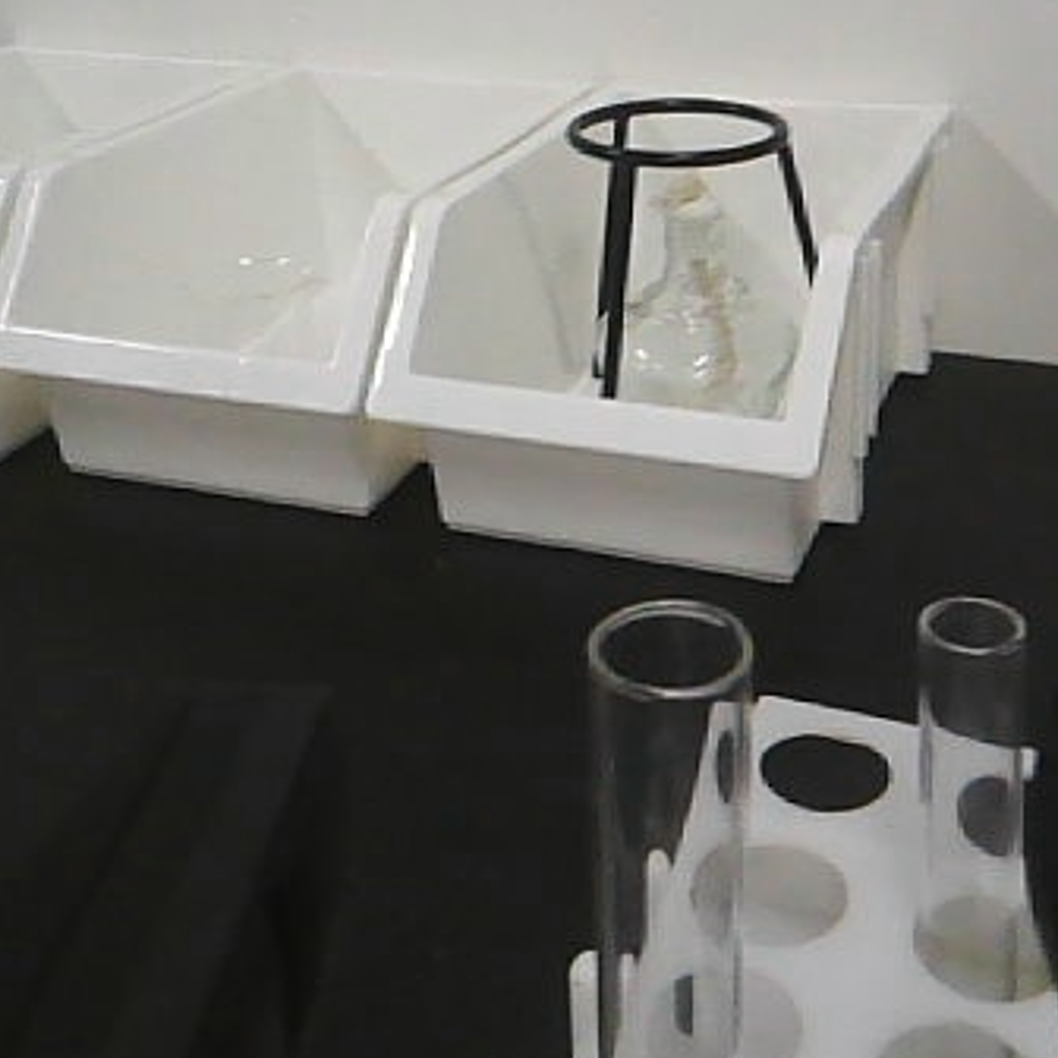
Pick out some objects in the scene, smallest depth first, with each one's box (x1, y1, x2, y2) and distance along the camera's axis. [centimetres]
clear glass tube: [916, 595, 1049, 1001], 23.9 cm
black ring stand: [567, 98, 819, 397], 52.7 cm
white plastic bin: [372, 101, 948, 579], 57.3 cm
clear glass bottle: [617, 173, 797, 416], 58.0 cm

